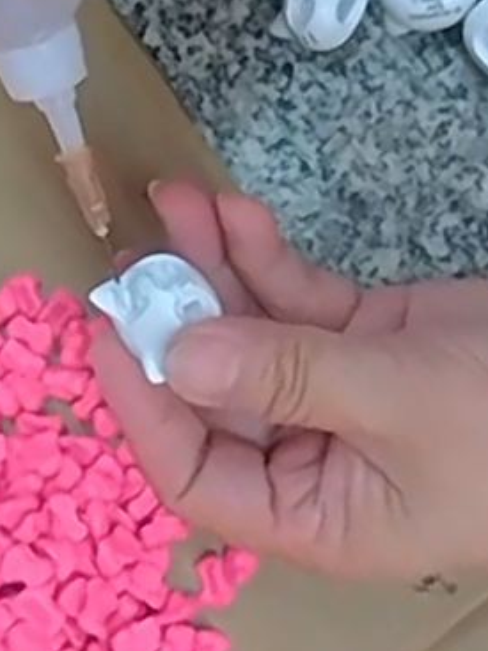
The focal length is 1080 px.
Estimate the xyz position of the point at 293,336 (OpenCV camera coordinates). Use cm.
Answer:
(1.0, 0.2, 22.4)

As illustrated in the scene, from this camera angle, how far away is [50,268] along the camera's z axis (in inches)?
11.58

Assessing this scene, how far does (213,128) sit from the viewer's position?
291 mm

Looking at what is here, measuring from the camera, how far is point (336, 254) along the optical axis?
285 mm

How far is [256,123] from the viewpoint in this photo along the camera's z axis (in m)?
0.290

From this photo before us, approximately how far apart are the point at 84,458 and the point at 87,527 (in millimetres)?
17

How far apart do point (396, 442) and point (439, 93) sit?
0.114 meters

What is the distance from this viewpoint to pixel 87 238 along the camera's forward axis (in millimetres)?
296

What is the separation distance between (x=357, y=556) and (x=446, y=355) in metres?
0.047

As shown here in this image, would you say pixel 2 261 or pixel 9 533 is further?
pixel 2 261

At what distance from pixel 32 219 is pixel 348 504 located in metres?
0.120

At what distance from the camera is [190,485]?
9.53 inches

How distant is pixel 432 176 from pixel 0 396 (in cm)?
12.4

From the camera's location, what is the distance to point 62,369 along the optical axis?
0.891 ft

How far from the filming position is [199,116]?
0.957ft

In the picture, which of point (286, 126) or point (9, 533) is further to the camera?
point (286, 126)

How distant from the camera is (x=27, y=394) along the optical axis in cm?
27.2

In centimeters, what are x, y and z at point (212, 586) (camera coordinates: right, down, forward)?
(-0.7, 6.2, 26.8)

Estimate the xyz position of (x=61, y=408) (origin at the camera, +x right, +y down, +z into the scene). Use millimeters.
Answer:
(-45, 20, 273)

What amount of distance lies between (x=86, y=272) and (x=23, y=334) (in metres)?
0.029
